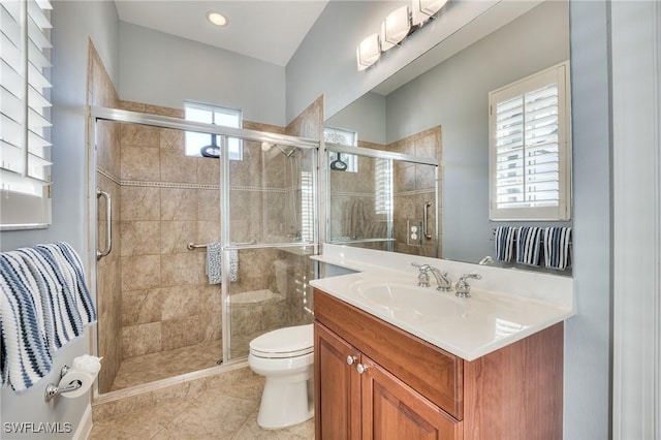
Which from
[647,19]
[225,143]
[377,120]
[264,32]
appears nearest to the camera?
[647,19]

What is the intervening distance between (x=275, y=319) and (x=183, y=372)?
2.53ft

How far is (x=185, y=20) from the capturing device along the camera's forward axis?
2.33m

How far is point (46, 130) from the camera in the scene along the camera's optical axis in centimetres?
102

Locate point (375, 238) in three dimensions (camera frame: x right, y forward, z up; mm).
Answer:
(290, 1723, -117)

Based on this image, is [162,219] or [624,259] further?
[162,219]

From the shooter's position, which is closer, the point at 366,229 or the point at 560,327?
the point at 560,327

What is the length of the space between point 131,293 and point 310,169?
6.42 ft

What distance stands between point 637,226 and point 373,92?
1.39 m

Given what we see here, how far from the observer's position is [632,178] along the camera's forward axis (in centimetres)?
75

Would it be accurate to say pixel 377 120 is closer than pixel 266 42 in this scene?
Yes

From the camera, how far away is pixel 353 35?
1.88 metres

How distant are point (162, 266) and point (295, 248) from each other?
1315mm

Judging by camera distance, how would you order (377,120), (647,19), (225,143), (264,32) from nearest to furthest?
(647,19) < (377,120) < (225,143) < (264,32)

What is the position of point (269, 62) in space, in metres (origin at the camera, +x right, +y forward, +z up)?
(-0.68, 2.96, 1.75)

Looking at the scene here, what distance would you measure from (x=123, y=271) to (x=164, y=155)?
1109 mm

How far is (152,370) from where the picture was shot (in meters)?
2.14

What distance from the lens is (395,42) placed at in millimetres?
1490

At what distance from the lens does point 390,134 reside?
1567 mm

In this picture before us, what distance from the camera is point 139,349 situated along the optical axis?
2422mm

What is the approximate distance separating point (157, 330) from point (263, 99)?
101 inches

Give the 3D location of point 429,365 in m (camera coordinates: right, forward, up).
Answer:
(0.27, 0.72, -0.39)

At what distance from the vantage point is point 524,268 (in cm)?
98
